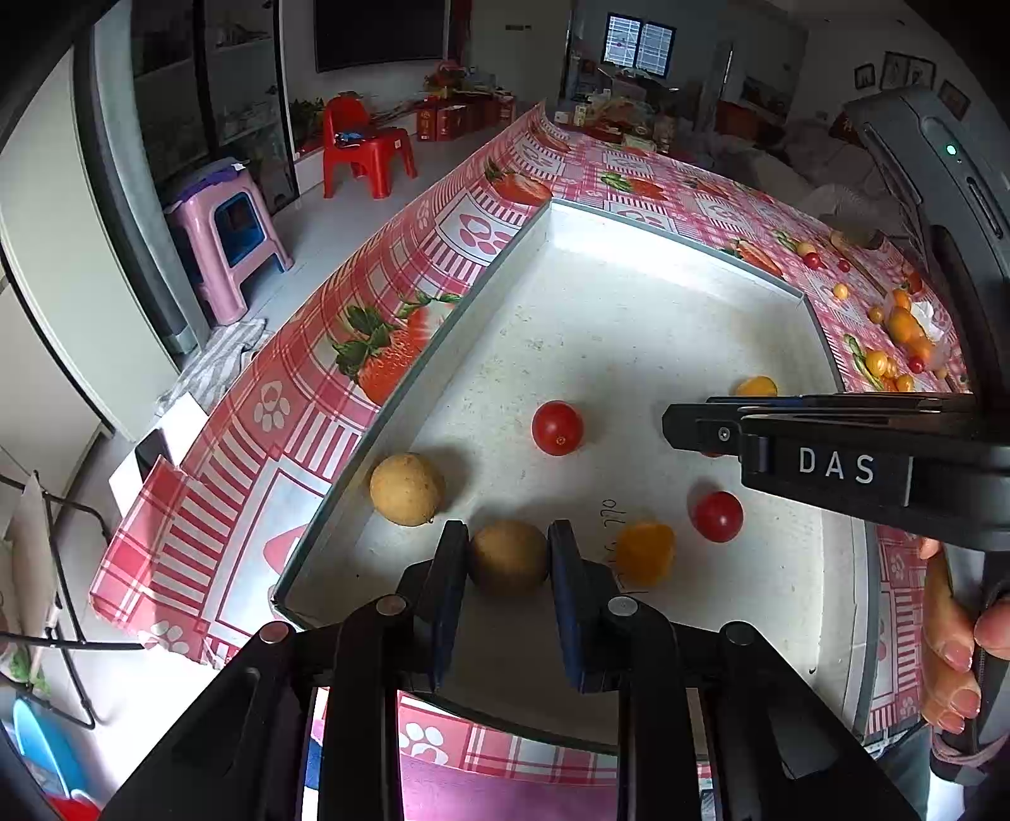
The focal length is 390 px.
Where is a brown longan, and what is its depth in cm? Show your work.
Pixel: (510, 556)
Edges: (508, 519), (508, 595)
Apparent span = 595 − 519 = 76 px
Real span ≈ 2.3 cm
Depth = focal length × real span ÷ apparent span = 390 × 2.3 ÷ 76 = 11.8 cm
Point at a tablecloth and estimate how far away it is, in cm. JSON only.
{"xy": [663, 183], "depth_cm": 42.5}
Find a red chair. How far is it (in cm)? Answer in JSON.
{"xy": [367, 148], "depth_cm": 135.1}
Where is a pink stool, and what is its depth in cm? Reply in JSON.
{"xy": [225, 233], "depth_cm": 87.0}
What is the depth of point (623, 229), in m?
0.24
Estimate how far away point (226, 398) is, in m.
0.09
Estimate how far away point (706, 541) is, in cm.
13.9
